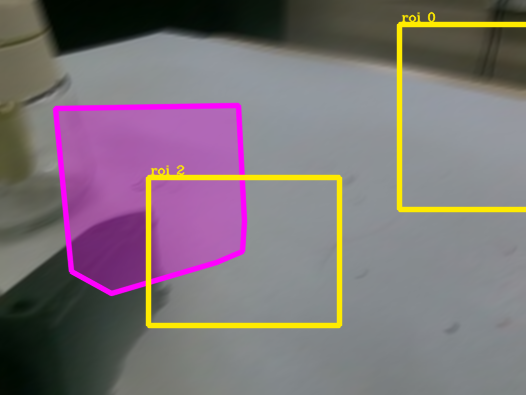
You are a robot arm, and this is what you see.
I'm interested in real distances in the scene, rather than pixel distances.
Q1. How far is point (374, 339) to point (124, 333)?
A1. 11.6 cm

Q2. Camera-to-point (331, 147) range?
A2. 31.6 cm

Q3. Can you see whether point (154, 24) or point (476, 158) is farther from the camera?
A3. Point (154, 24)

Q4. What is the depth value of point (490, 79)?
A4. 136.8 cm

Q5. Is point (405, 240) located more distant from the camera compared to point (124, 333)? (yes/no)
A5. Yes

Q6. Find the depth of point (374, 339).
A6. 16.9 cm

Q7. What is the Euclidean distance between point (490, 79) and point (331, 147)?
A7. 131.4 cm

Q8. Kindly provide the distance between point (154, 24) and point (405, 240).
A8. 95.3 cm

